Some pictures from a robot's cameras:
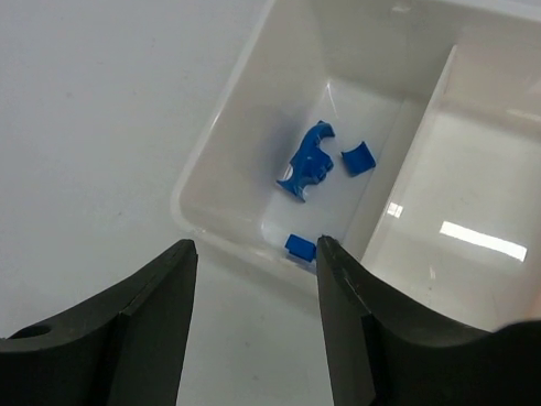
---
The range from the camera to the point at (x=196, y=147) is 20.4 centimetres.
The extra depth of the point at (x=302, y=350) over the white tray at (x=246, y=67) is 5.5 centimetres.
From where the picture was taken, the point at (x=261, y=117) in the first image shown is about 23.7 centimetres away.
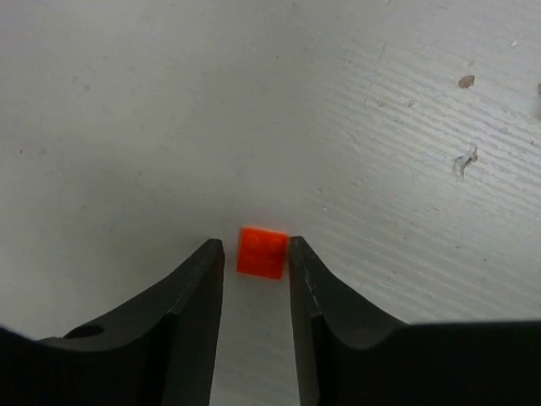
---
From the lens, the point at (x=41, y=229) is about 16.2 centimetres away.
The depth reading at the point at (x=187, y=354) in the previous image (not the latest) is 28.2 centimetres.
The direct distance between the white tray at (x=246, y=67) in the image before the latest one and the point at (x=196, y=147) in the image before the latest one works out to 4.6 centimetres.
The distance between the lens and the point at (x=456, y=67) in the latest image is 14.6 centimetres.
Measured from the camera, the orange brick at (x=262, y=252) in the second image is 15.3 centimetres away.
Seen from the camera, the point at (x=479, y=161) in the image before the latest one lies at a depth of 25.2 centimetres.
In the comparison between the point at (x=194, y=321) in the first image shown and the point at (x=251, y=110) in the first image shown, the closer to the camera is the point at (x=251, y=110) in the first image shown.
